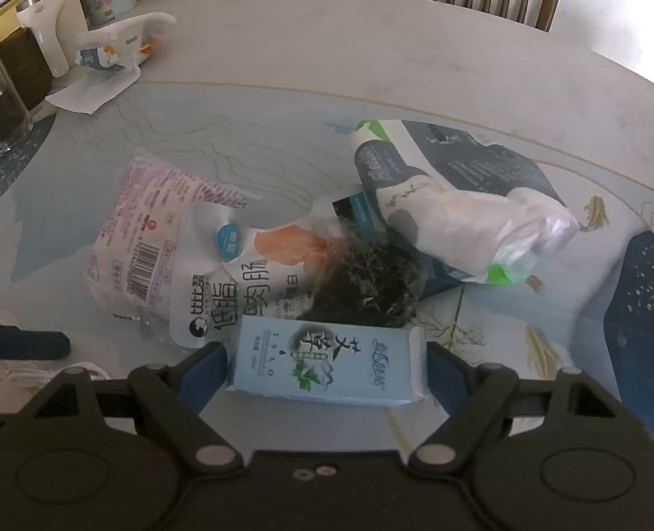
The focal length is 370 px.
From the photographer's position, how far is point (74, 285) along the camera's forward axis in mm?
201

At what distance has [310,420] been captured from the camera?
16.0cm

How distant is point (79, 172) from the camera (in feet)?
0.845

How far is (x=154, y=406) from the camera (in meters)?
0.073

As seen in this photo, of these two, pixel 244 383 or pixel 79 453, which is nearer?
pixel 79 453

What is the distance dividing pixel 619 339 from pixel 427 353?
14.5 centimetres

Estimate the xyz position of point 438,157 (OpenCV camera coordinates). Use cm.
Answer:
(5.7, -5.5, 17.8)

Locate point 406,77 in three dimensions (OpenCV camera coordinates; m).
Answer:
(0.072, -0.170, 0.302)

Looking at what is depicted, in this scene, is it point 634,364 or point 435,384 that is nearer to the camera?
point 435,384

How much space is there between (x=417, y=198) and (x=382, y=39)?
0.315 meters

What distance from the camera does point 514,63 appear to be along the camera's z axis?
32.7 centimetres

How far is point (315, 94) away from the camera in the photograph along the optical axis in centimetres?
28.9

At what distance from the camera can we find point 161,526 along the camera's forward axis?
39 mm

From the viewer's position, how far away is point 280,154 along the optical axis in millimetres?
251

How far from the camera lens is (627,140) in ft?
0.869

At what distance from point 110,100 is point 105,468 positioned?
0.387m

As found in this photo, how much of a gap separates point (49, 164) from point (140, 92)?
0.383 ft

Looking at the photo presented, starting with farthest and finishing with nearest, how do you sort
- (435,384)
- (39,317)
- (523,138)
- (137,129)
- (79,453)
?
(137,129) > (523,138) > (39,317) > (435,384) > (79,453)

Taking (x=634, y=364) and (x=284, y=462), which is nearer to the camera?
(x=284, y=462)

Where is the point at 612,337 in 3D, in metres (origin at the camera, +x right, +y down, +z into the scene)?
(0.168, 0.043, 0.170)

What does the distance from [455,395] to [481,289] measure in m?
0.104

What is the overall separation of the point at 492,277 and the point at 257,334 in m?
0.100

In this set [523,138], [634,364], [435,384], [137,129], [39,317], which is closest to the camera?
[435,384]
